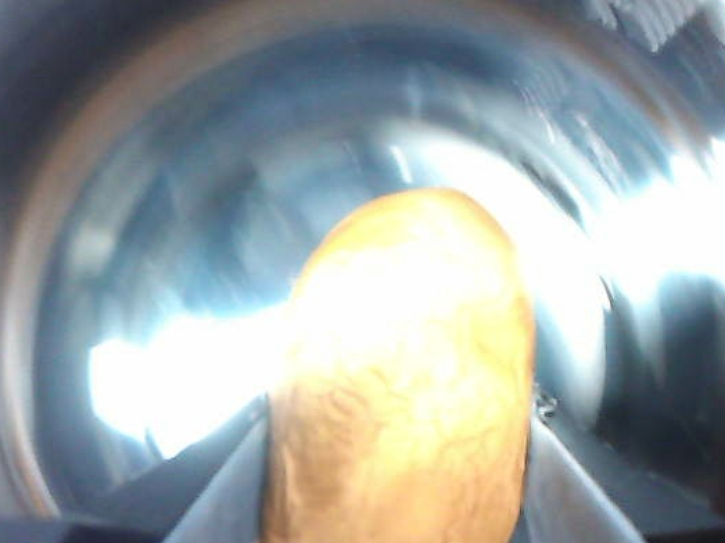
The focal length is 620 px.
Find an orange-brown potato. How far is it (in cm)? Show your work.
Position in the image: (402, 396)
Edge pixels: (270, 394), (527, 418)
Size in pixels = √((527 − 270)² + (418 − 394)²) = 258 px
Actual size ≈ 4.6 cm
Depth = focal length × actual size ÷ size in pixels = 620 × 4.6 ÷ 258 = 11.1 cm
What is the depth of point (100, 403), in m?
0.177
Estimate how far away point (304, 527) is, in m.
0.104
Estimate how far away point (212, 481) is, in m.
0.094
